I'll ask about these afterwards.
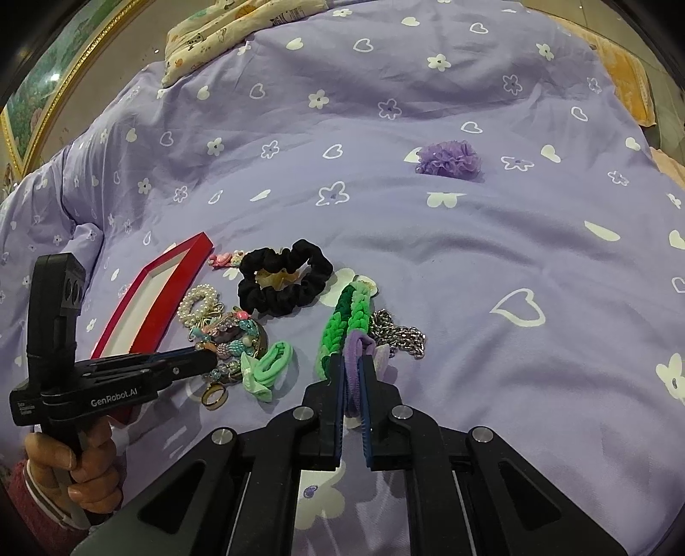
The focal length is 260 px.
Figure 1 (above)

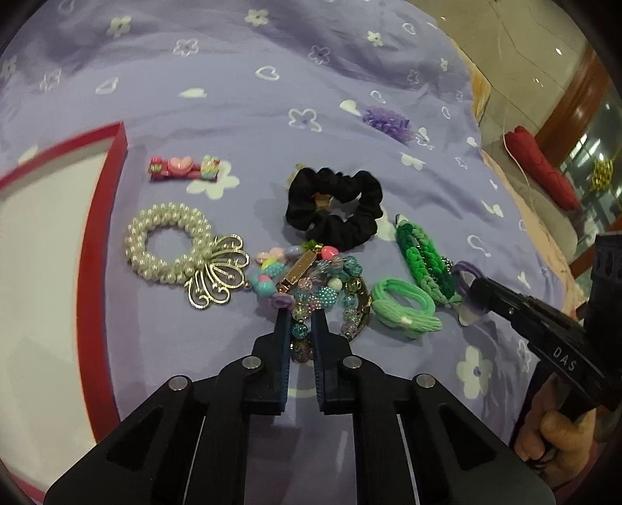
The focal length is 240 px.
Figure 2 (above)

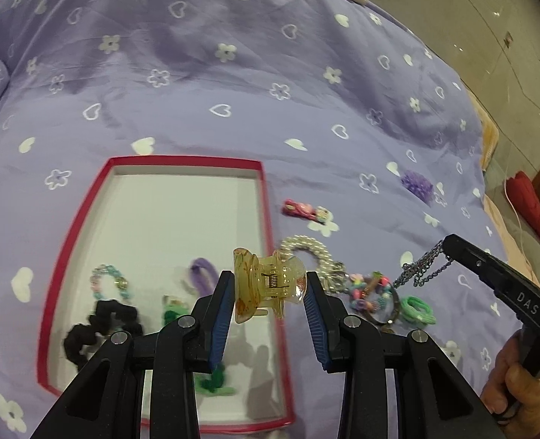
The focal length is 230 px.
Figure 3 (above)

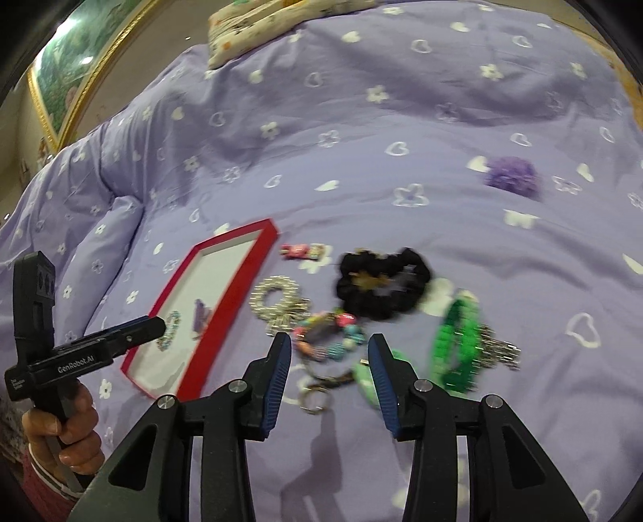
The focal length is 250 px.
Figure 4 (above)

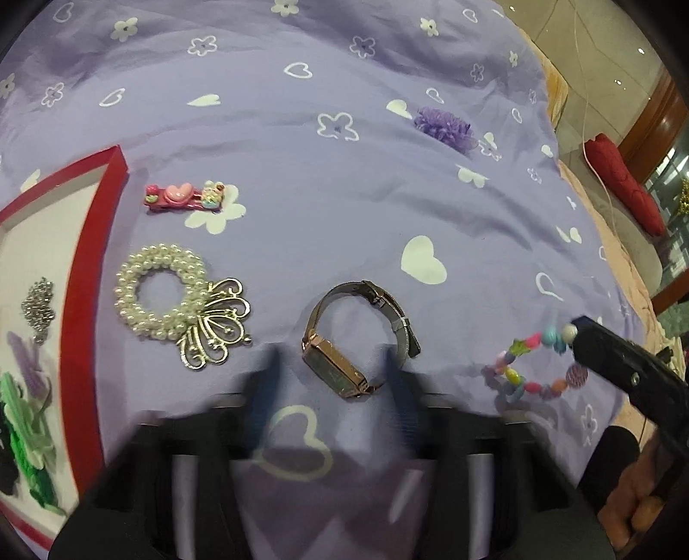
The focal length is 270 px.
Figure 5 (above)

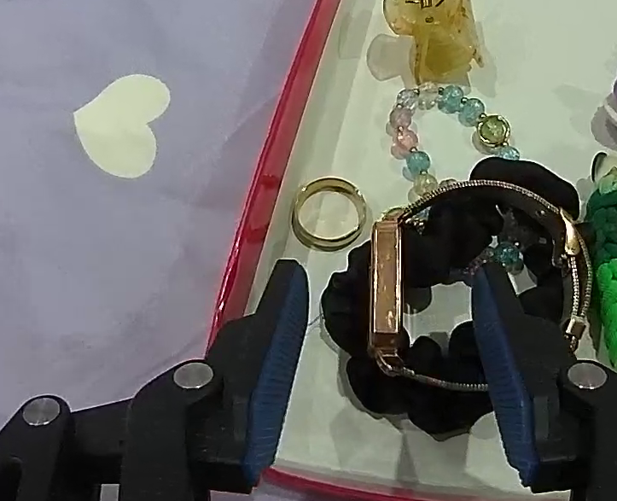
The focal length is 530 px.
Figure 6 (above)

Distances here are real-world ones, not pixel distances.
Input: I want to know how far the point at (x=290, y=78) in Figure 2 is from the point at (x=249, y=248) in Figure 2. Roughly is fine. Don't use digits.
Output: Three hundred eighteen millimetres
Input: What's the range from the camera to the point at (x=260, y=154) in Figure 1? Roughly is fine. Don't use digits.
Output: Four hundred fifty-eight millimetres
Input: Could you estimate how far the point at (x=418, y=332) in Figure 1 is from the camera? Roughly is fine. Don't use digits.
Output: One hundred fifty-eight millimetres
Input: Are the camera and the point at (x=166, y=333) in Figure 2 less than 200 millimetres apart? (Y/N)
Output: Y
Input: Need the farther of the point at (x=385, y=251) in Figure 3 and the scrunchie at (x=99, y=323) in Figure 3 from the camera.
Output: The point at (x=385, y=251) in Figure 3
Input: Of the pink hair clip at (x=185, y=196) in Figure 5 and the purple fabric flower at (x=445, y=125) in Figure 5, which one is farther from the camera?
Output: The purple fabric flower
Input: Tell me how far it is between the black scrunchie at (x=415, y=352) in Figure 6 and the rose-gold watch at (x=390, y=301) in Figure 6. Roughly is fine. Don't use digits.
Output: Twenty millimetres
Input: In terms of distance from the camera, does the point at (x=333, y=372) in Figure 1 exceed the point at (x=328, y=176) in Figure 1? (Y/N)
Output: N
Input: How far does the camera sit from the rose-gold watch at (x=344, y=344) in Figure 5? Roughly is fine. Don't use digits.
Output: One hundred thirty-nine millimetres
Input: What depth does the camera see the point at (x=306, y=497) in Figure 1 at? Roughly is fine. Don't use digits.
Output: Ninety-nine millimetres
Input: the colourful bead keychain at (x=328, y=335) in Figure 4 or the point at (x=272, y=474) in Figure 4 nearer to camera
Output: The point at (x=272, y=474) in Figure 4
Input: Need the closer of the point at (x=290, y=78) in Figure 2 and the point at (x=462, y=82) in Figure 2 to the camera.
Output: The point at (x=290, y=78) in Figure 2
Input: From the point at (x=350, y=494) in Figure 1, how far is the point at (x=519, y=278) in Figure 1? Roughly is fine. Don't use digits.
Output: One hundred seventy-two millimetres
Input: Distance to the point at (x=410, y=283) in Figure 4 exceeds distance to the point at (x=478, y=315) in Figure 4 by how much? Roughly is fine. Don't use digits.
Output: Thirty-three millimetres
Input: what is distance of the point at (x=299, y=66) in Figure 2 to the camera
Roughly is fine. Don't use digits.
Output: Three hundred twenty-four millimetres
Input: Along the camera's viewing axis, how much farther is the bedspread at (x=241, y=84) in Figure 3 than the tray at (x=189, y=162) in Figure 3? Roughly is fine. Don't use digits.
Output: One hundred eighteen millimetres
